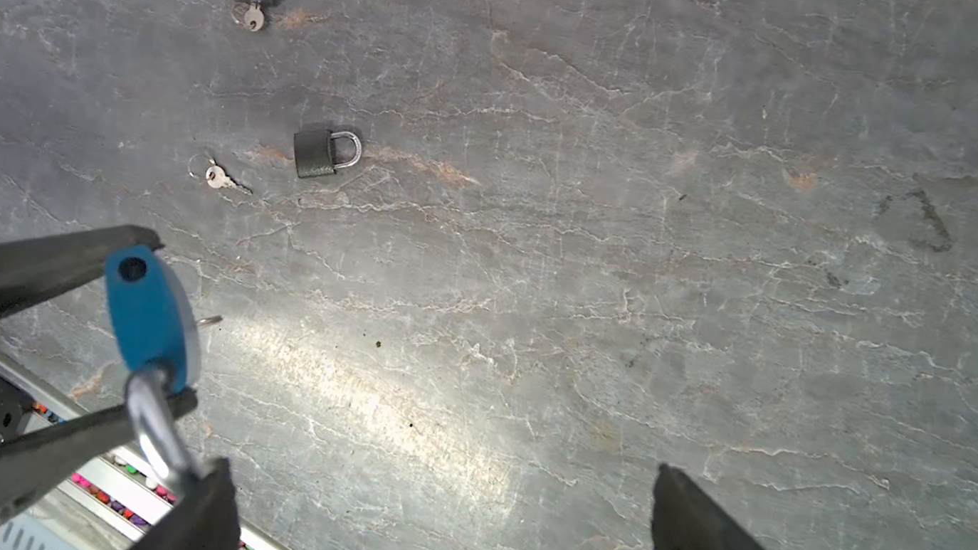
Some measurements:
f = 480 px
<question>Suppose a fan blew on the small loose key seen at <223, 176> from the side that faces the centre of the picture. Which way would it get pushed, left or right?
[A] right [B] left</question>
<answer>B</answer>
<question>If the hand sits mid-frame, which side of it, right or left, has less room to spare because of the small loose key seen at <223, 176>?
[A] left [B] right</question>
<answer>A</answer>
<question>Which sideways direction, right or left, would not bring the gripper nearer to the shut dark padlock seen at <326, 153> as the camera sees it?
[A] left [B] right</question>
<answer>B</answer>
